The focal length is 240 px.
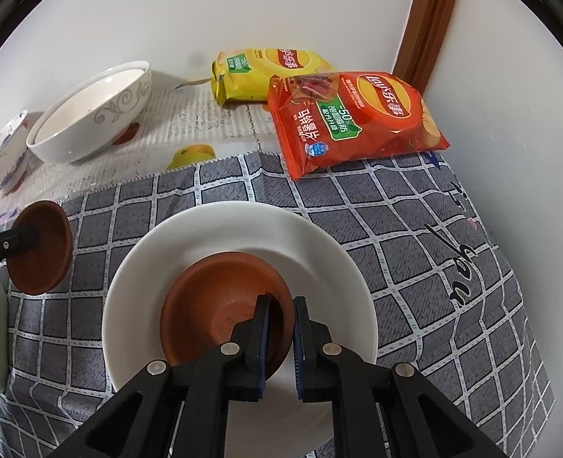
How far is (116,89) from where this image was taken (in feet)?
0.827

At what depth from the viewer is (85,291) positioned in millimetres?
135

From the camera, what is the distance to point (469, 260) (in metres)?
0.157

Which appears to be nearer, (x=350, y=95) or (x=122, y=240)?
(x=122, y=240)

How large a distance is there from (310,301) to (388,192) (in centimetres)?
14.5

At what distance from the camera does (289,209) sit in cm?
17.8

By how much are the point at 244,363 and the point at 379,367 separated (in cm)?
4.8

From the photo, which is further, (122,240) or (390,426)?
(122,240)

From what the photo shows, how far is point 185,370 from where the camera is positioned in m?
0.066

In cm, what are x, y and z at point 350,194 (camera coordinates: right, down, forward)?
(6.2, -3.1, 20.4)

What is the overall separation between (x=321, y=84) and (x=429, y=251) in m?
0.173

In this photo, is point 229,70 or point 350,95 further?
point 229,70

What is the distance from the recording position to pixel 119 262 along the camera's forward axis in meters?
0.150

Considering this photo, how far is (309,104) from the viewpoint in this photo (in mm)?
182

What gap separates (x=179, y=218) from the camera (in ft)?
0.360

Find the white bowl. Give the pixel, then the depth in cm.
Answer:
(153, 269), 10.4 cm

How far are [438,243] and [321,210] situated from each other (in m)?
0.107

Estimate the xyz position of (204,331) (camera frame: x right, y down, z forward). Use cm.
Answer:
(-4.2, 5.4, 11.3)
